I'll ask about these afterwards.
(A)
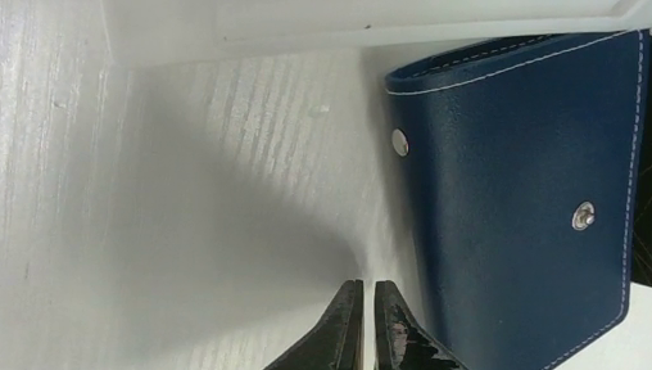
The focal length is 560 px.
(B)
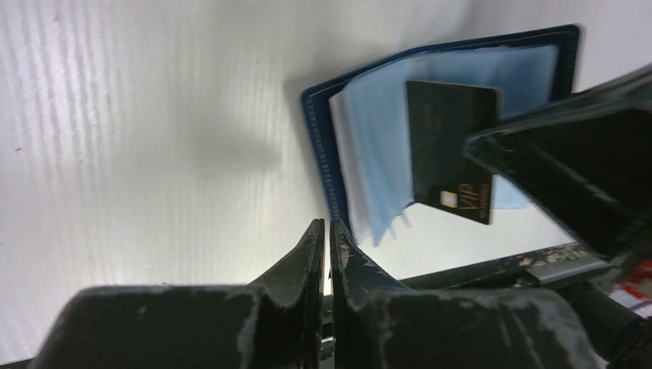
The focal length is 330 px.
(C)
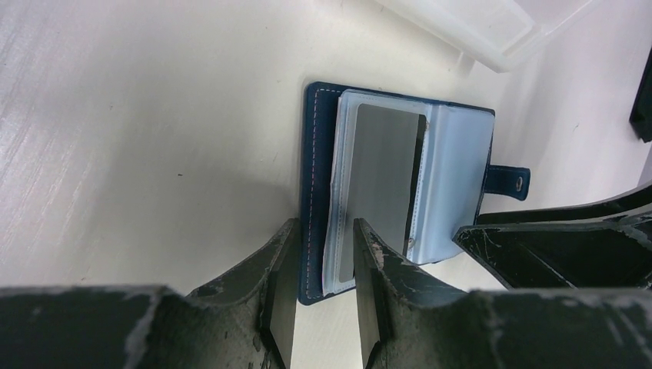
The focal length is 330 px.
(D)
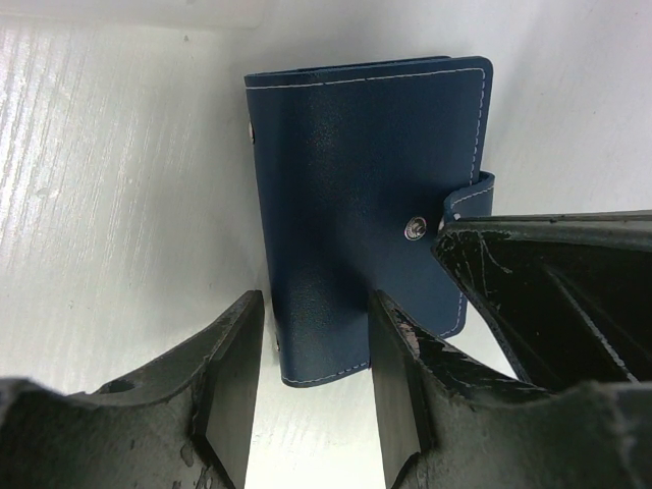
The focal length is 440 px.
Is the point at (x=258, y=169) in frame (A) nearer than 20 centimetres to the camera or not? yes
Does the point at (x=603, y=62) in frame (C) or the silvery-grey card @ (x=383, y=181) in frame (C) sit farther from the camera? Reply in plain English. Looks like the point at (x=603, y=62) in frame (C).
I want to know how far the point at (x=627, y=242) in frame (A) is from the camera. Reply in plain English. I'd say 16.9 centimetres.
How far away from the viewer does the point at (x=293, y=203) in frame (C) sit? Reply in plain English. I'd say 15.0 centimetres.
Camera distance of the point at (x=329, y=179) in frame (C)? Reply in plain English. 15.5 centimetres.
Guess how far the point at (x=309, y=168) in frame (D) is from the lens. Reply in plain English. Looks like 12.7 centimetres.
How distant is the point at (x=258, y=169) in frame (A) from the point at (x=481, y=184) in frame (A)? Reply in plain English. 5.6 centimetres
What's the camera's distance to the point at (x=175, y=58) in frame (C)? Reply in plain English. About 11.1 centimetres from the camera.
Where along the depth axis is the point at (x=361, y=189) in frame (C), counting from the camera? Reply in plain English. 16.5 centimetres.
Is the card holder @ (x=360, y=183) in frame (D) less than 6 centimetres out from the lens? no
